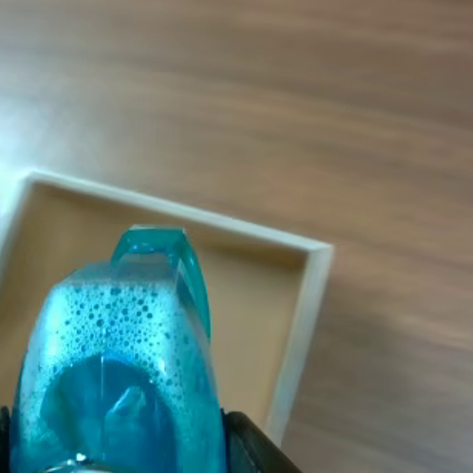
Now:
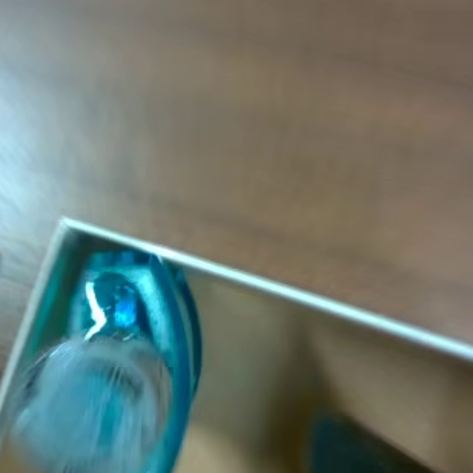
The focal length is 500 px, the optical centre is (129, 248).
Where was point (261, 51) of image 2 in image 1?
[172, 70]
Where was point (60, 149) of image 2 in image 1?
[37, 144]
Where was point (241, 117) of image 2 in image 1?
[159, 115]
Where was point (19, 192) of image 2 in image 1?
[9, 175]
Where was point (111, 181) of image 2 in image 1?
[71, 164]
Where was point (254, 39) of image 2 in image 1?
[167, 62]
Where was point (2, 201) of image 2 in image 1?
out of view
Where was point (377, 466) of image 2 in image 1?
on the gripper
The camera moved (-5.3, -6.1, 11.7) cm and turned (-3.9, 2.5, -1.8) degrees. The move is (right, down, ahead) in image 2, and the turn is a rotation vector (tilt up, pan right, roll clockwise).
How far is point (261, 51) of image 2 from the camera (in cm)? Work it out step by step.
Match in image 1: (172, 70)
Lens distortion: small
Corrected for the turn = (172, 70) rotated by (3.9, -2.5, 1.8) degrees = (157, 32)
Shift in x = 157 − 261 = -104 px
Pixels from centre = 157 − 129 = 28 px
Depth = (focal length × move right − pixels from centre × move ahead) / shift = (500 × (-5.3) − 28 × 11.7) / (-104) = (-2650 − 327.6) / (-104) = -2977.6 / (-104) = 28.6 cm
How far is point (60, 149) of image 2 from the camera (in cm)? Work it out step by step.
Match in image 1: (37, 144)
Lens distortion: small
Corrected for the turn = (37, 144) rotated by (3.9, -2.5, 1.8) degrees = (16, 104)
Shift in y = 104 − 149 = -45 px
Pixels from centre = 104 − 248 = -144 px
Depth = (focal length × move down − pixels from centre × move ahead) / shift = (500 × (-6.1) − (-144) × 11.7) / (-45) = (-3050 − (-1684.8)) / (-45) = -1365.2 / (-45) = 30.3 cm
